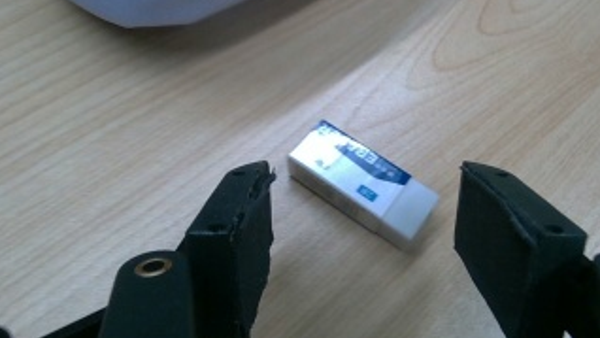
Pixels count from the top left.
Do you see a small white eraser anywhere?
Yes
